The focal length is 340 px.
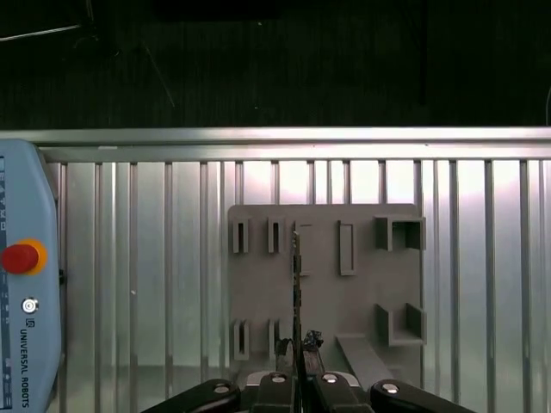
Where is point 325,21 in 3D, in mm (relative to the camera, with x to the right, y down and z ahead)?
(176, -657, 1175)

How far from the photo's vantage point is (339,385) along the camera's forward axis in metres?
0.112

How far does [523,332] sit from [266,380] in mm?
388

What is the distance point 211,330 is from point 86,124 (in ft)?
3.515

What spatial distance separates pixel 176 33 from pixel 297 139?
3.365ft

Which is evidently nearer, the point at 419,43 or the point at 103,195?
the point at 103,195

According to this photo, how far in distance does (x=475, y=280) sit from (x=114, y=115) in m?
1.176

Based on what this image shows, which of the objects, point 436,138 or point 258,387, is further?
point 436,138

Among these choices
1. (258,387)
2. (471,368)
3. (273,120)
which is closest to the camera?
(258,387)

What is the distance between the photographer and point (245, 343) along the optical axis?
0.347 m

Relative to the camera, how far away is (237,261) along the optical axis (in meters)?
0.371

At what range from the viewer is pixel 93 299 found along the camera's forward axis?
37.7cm

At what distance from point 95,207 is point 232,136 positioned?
17.3 cm

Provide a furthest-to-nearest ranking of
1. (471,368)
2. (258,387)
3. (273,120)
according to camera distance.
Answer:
(273,120) → (471,368) → (258,387)

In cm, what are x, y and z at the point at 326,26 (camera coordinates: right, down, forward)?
(18.1, -64.1, 117.4)

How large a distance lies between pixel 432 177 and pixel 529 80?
3.759ft

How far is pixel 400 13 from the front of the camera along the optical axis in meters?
1.174

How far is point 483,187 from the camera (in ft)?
1.240

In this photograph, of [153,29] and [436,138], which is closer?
[436,138]

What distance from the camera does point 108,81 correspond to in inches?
45.82

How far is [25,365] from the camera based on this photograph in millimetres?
344

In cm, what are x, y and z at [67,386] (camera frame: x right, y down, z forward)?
(-23.1, 19.7, 37.7)

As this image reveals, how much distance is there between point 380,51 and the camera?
1.168 metres
